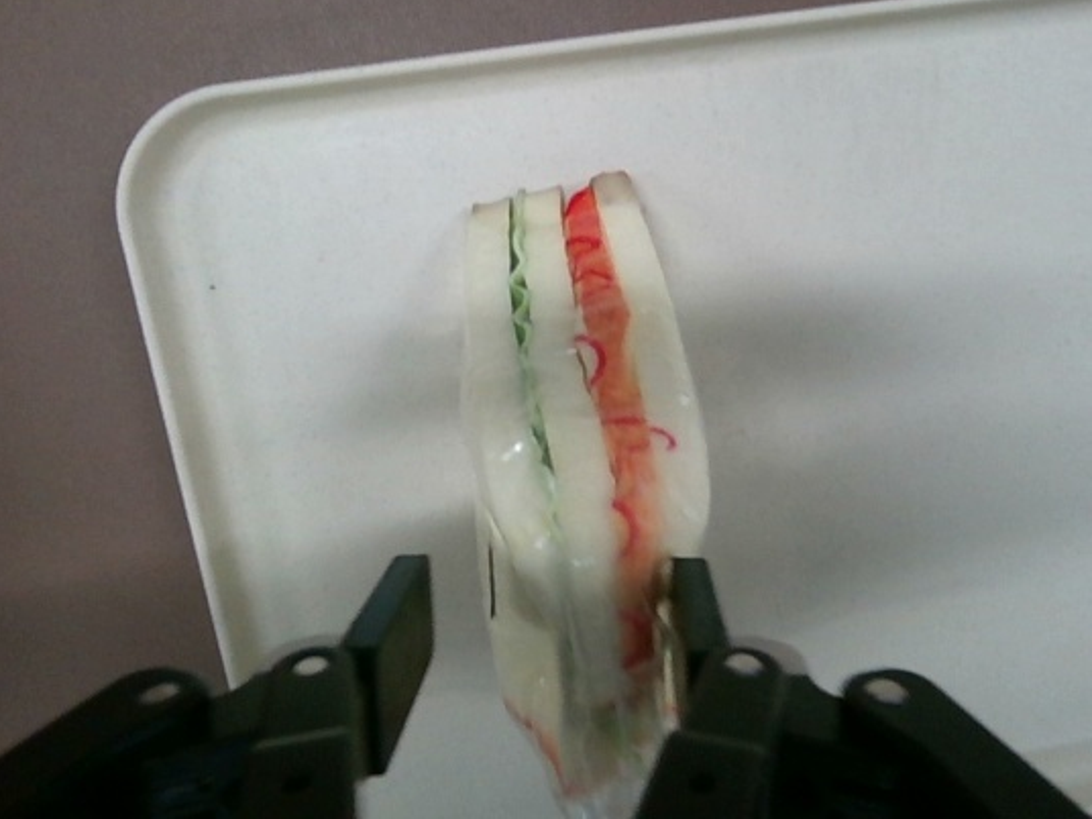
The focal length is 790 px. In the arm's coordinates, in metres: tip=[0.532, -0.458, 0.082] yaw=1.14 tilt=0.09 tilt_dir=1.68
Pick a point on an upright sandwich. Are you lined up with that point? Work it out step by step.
Upright sandwich: pixel (577, 494)
Where the gripper would land: (553, 593)
Error right in the image ≈ 0.005 m
Error up in the image ≈ 0.025 m
Image right, in the arm's axes = (cos(yaw), sin(yaw)) = (cos(1.14), sin(1.14)) = (0.418, 0.909)
Image up, in the arm's axes = (-sin(yaw), cos(yaw)) = (-0.909, 0.418)
Move = error right × image right + error up × image up = 0.005 × (0.418, 0.909) + 0.025 × (-0.909, 0.418) = (-0.021, 0.015) m
Goal = tip + move = (0.532, -0.458) + (-0.021, 0.015) = (0.511, -0.443) m
Length of the move = √((-0.021)² + 0.015²) = 0.026 m
Lined up (within 0.02 m)? 0.026 ≥ 0.02, so no
